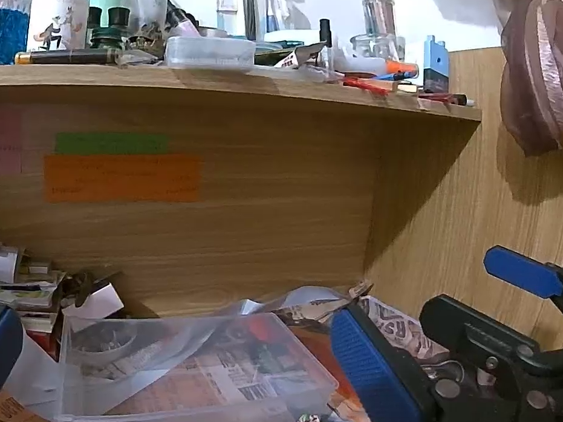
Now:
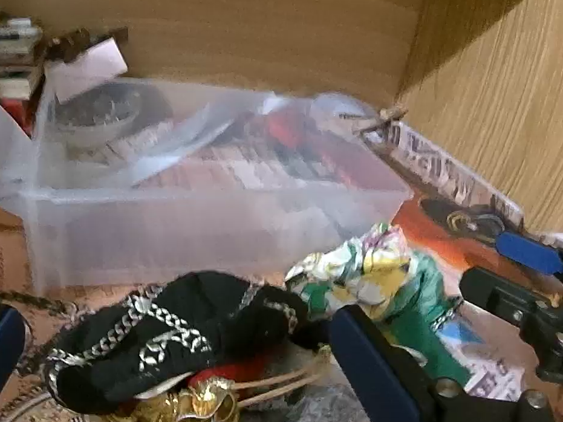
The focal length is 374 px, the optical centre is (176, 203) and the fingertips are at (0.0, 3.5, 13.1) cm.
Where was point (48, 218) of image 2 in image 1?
out of view
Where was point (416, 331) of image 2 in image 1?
out of view
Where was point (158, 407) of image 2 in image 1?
out of view
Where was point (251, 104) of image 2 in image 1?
[230, 313]
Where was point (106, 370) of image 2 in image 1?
out of view
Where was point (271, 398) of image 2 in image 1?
out of view
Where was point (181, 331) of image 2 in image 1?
out of view
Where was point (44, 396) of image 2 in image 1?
out of view
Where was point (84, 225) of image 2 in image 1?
out of view
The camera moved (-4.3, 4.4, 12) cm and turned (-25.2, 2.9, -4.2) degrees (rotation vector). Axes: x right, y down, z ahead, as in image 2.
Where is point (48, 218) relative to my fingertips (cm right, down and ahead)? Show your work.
Match in image 1: out of view, so can't triangulate
Depth ≈ 17.0 cm
Right of the camera ≈ -6.1 cm
Down from the camera ≈ 0.7 cm
From the fingertips = (right, down, depth) − fingertips = (-6.1, 0.7, 17.0) − (0.0, 3.5, 13.1) = (-6.1, -2.8, 3.9) cm
Between the fingers? no
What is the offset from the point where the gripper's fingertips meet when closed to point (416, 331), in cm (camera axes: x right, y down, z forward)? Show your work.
Match in image 1: out of view, so can't triangulate
Depth ≈ 18.0 cm
Right of the camera ≈ 14.4 cm
Down from the camera ≈ 7.7 cm
From the fingertips = (right, down, depth) − fingertips = (14.4, 7.7, 18.0) − (0.0, 3.5, 13.1) = (14.4, 4.2, 4.9) cm
Between the fingers? no
